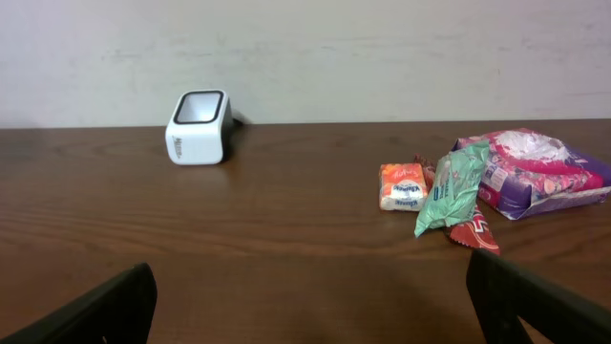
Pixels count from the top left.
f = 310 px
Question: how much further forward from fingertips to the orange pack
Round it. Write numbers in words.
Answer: twenty-five centimetres

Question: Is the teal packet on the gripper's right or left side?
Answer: right

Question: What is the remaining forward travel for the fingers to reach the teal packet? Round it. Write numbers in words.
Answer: twenty centimetres

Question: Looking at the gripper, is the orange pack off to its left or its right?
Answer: right

